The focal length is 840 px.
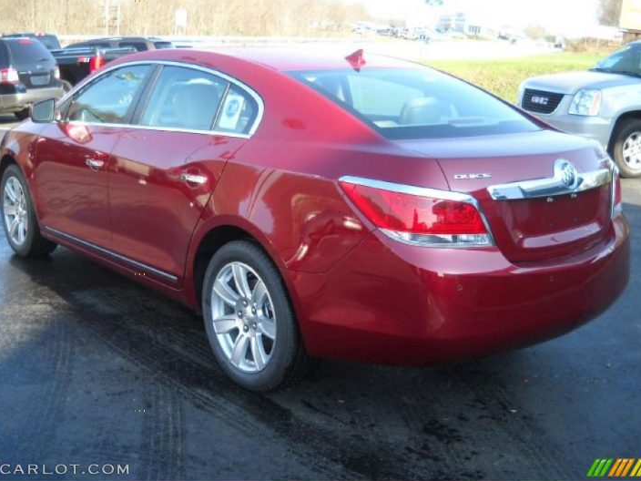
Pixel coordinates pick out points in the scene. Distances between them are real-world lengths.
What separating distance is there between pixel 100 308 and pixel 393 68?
240 centimetres

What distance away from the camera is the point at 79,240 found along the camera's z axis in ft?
18.3

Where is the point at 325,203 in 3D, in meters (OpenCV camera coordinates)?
(0.02, -0.16, 3.67)

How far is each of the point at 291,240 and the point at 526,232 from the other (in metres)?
1.04

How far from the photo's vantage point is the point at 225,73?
14.9 feet

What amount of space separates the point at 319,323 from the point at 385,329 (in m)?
0.34

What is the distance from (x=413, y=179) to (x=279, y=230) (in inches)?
27.8

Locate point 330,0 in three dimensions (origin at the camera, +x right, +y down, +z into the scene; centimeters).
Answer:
(74, -1705, 5938)

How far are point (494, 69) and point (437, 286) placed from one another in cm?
2270

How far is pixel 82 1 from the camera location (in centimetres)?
4653

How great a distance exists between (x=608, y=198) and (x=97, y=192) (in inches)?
119

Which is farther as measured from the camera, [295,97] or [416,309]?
[295,97]

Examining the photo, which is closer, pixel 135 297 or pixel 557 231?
pixel 557 231

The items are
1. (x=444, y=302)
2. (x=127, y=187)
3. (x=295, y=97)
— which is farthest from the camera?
(x=127, y=187)

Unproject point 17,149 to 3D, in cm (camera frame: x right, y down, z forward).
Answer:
(-227, -68, 627)

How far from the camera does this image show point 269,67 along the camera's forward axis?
14.5ft

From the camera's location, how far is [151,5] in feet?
158

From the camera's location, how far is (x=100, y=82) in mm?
5634

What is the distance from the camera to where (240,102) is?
438cm

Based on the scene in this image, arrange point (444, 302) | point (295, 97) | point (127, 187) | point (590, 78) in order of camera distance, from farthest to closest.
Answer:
point (590, 78), point (127, 187), point (295, 97), point (444, 302)

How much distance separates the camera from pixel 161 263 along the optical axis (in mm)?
4753

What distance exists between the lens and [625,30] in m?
32.2

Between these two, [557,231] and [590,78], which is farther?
[590,78]
